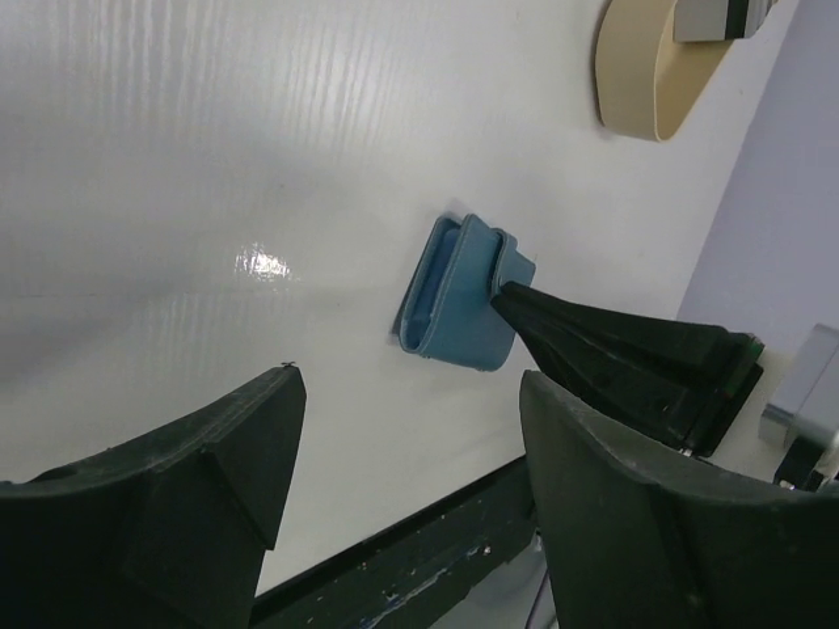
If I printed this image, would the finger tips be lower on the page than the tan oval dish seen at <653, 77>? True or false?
True.
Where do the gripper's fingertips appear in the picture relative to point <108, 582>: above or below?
Above.
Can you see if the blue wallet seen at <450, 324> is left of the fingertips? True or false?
False.
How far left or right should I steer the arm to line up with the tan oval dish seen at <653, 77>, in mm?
right 137
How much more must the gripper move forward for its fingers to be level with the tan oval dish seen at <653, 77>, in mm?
221
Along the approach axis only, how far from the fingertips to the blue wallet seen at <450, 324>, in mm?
87
